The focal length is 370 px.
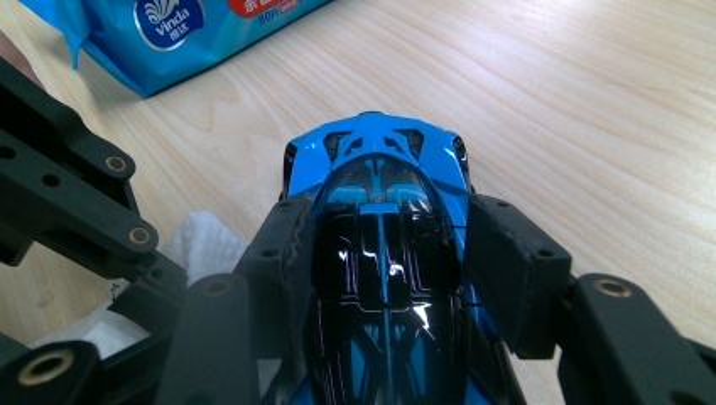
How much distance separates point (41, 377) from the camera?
0.158 feet

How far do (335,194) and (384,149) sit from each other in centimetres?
3.7

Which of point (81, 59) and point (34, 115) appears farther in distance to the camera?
point (81, 59)

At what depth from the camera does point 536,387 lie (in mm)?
109

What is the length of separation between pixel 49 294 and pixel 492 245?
157mm

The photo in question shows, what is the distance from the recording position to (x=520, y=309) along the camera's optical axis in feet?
0.232

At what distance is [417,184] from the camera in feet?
0.397

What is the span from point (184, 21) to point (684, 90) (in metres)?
0.249

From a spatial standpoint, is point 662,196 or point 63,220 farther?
point 662,196

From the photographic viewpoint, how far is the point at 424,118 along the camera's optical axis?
0.572ft

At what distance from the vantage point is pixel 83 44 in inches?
6.65

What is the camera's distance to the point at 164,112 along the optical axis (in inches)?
7.44

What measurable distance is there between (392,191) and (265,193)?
2.48 inches

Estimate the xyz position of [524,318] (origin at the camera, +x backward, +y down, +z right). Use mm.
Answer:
(-70, 22, 32)

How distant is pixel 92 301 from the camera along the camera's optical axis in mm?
134

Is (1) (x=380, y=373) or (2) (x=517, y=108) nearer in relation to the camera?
(1) (x=380, y=373)

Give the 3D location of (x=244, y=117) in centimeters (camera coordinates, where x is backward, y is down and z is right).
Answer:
(-18.3, -4.3, -5.6)

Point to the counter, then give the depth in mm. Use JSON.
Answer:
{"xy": [591, 108], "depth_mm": 171}
